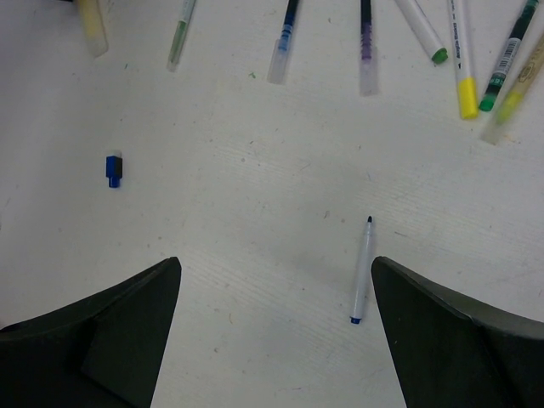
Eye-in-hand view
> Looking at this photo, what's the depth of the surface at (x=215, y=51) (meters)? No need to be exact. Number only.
0.35
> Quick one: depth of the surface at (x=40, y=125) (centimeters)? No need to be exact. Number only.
41
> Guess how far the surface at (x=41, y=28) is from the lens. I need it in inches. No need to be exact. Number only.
17
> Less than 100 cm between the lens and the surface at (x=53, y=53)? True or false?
true
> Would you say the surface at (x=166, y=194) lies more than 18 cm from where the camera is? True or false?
true
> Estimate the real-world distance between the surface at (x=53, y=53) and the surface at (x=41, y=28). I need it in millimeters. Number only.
46
